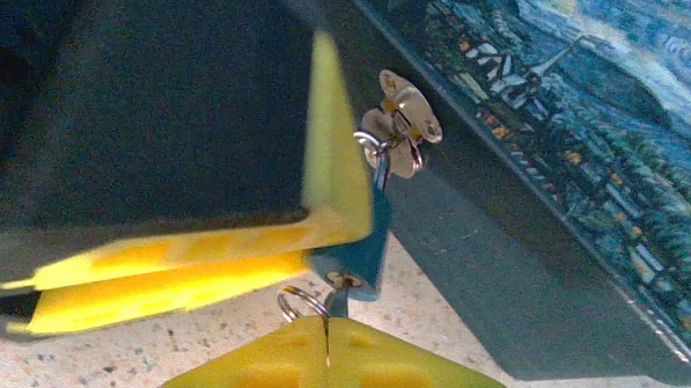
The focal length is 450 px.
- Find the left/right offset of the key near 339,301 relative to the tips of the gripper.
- Right 0.3 centimeters.
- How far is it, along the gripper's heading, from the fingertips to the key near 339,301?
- 1.6 centimeters.
